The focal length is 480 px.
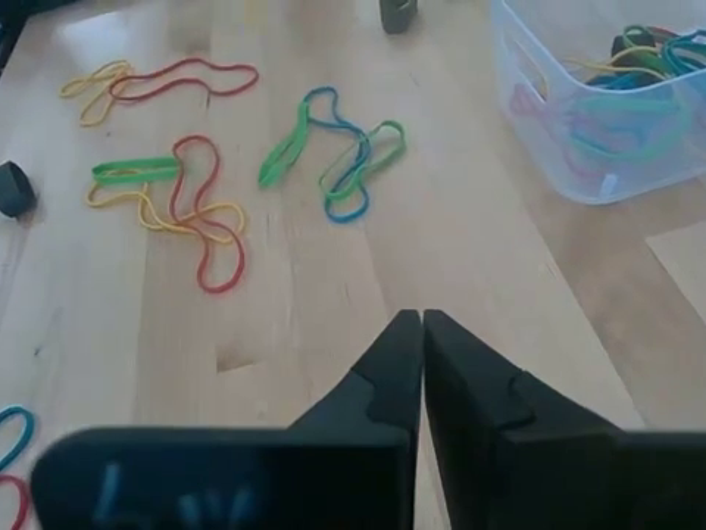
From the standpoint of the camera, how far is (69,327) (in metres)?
0.290

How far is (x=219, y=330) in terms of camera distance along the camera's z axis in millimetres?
266

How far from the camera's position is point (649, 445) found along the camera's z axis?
0.113 feet

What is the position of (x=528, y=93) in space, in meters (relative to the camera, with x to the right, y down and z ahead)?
(0.099, -0.097, 0.265)

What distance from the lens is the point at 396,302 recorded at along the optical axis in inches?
9.97

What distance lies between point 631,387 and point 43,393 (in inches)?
11.73

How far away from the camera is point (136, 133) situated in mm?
397

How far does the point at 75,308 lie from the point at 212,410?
124 mm

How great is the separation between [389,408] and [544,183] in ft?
0.824

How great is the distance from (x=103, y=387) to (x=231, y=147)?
0.188 metres

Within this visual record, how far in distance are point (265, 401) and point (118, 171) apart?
0.772 feet

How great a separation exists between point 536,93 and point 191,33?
1.220ft

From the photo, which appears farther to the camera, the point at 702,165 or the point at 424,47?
the point at 424,47

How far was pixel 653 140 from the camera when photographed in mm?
229

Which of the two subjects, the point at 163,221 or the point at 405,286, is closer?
the point at 405,286

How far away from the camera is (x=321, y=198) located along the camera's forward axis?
31.0 centimetres

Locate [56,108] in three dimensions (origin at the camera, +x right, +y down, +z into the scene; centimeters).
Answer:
(-27.4, -14.5, 44.9)

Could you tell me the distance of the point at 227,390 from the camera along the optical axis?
0.244 m

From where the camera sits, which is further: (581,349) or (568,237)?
(568,237)

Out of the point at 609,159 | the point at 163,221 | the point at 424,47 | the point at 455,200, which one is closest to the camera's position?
the point at 609,159

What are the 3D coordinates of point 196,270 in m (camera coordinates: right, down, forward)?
(-0.095, 0.003, 0.295)

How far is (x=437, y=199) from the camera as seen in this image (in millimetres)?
290

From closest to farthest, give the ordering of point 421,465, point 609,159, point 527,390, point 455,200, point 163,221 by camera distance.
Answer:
point 527,390 < point 421,465 < point 609,159 < point 455,200 < point 163,221
